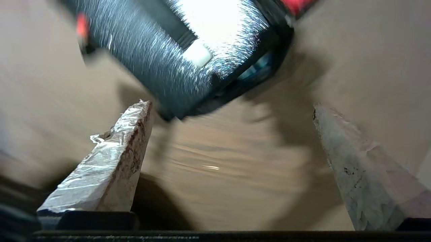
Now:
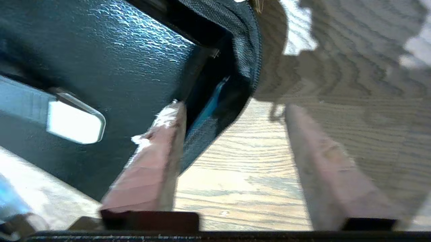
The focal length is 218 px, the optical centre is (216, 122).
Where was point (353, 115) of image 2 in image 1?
[311, 110]
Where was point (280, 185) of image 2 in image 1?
[256, 151]
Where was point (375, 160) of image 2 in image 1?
[316, 142]
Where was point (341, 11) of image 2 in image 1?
[321, 50]
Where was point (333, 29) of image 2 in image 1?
[315, 58]
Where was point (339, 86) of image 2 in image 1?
[309, 91]
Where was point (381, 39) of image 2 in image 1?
[335, 71]
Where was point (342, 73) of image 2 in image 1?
[313, 83]
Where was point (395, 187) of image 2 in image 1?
[322, 162]
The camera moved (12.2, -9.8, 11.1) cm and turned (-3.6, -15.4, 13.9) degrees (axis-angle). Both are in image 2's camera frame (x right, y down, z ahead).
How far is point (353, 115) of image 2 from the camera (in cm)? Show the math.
Match in image 1: (311, 110)
Lens distortion: small
Without the rotation = (311, 110) rotated by (3.6, 15.4, -13.9) degrees = (384, 58)
Disparity in y = 58 − 115 = -57 px
Pixels from centre = 58 − 122 = -64 px
Depth = (focal length × move down − pixels from centre × move ahead) ÷ disparity = (218 × (-9.8) − (-64) × 11.1) ÷ (-57) = (-2136.4 − (-710.4)) ÷ (-57) = -1426 ÷ (-57) = 25.0 cm
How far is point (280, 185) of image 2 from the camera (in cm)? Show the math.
Match in image 1: (256, 151)
Lens distortion: small
Without the rotation = (256, 151) rotated by (3.6, 15.4, -13.9) degrees = (325, 120)
Disparity in y = 120 − 185 = -65 px
Pixels from centre = 120 − 122 = -2 px
Depth = (focal length × move down − pixels from centre × move ahead) ÷ disparity = (218 × (-9.8) − (-2) × 11.1) ÷ (-65) = (-2136.4 − (-22.2)) ÷ (-65) = -2114.2 ÷ (-65) = 32.5 cm
